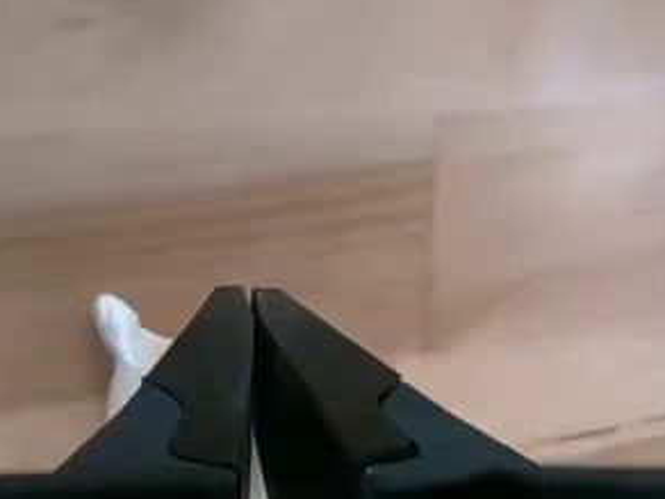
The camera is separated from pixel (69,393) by 11.3 centimeters.
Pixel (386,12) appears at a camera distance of 11.3 centimeters.
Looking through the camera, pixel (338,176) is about 11.8 centimeters away.
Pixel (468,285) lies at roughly 13.4 centimeters from the camera.
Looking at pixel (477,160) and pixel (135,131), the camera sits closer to pixel (135,131).
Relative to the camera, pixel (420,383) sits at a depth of 13.7 centimeters.
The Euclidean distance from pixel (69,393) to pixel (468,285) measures 6.9 centimeters.
